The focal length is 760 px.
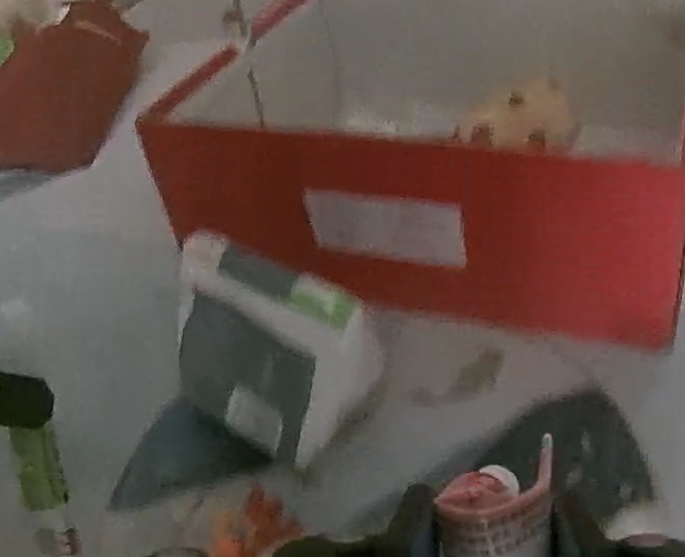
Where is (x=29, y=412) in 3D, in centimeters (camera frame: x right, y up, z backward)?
(-10.5, -4.2, -23.5)

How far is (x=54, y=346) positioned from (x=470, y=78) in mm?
327

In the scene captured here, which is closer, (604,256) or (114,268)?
(604,256)

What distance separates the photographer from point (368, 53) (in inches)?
21.35

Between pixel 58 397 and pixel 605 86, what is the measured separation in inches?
15.34

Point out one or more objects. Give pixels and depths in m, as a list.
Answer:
- orange toy [249, 530]: 0.298 m
- small pink squeezed tube [495, 556]: 0.124 m
- white-and-grey packet [274, 356]: 0.319 m
- plush toy [526, 114]: 0.398 m

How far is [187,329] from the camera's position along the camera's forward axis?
14.34 inches

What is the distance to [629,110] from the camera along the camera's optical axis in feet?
1.57

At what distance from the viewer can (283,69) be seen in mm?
506

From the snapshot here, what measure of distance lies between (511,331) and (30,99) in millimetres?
500

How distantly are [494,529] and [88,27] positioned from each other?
71.0 cm

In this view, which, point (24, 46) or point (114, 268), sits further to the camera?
point (24, 46)

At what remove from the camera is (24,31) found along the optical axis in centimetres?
87.3

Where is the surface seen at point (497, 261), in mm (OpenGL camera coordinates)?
(71, 8, -346)

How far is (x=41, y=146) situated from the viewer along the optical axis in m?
0.62

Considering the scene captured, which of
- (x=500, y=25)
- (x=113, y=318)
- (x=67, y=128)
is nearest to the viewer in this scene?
(x=113, y=318)

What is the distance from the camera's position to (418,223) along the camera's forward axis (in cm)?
35.0

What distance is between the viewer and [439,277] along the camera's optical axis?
1.216ft
